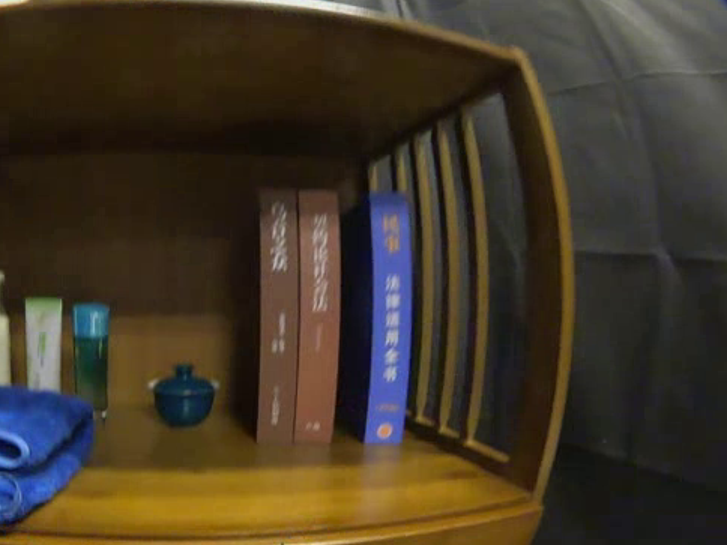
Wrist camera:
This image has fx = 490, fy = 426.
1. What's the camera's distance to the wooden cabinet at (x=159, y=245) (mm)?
Looks like 551 mm.
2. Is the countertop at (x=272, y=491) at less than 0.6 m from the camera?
Yes.
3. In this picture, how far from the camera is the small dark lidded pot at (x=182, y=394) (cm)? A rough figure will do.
Approximately 43 cm.
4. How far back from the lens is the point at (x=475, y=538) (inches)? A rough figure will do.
11 in, roughly.
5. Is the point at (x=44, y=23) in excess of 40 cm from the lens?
No.
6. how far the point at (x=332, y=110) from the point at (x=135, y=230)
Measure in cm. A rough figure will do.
That's roughly 28 cm.
